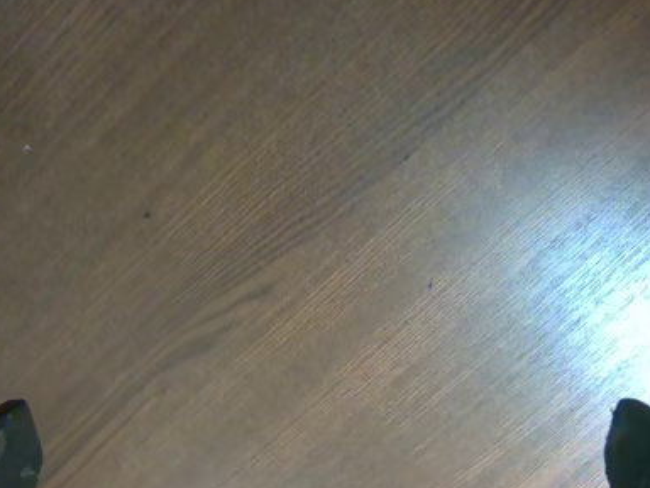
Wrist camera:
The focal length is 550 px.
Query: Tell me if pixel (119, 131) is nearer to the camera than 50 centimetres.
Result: yes
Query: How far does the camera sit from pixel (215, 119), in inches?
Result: 12.5 inches
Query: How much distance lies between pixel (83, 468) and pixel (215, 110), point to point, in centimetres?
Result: 24.7 centimetres
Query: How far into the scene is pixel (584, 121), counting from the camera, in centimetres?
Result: 32.4 centimetres
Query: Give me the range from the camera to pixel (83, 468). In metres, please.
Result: 0.361 metres
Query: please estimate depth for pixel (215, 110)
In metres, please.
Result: 0.316 metres
